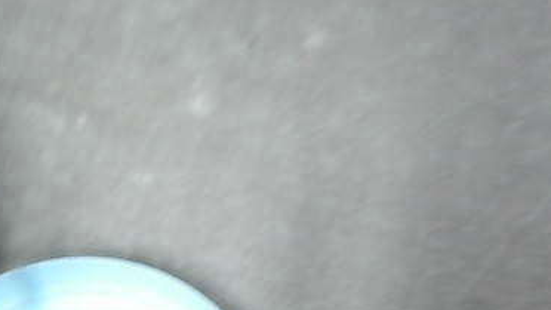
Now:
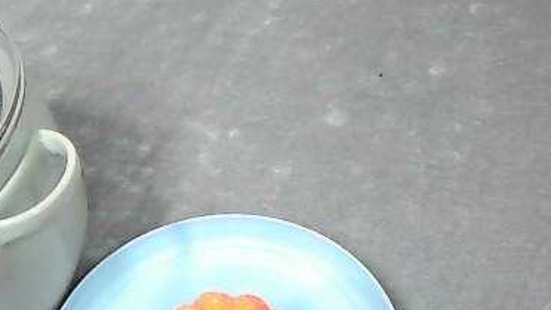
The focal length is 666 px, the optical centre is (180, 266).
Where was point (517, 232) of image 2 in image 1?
[393, 264]
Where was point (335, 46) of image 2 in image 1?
out of view
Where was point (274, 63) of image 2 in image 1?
[128, 18]
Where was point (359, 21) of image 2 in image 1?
out of view
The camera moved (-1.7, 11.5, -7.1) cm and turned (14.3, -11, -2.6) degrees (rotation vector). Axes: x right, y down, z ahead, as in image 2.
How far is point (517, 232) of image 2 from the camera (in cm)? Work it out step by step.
In image 1: (393, 264)
Lens distortion: small
Corrected for the turn = (393, 264) rotated by (-14.3, 11, 2.6) degrees = (552, 456)
Shift in y = 456 - 232 = 224 px
Pixels from centre = 456 - 266 = 190 px
Depth = (focal length · move down - pixels from centre · move ahead) / shift = (666 · 11.5 - 190 · (-7.1)) / 224 = (7659 - (-1349)) / 224 = 9008 / 224 = 40.2 cm
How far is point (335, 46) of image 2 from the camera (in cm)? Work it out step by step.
In image 1: out of view, so can't triangulate
Depth by eye ≈ 53.8 cm
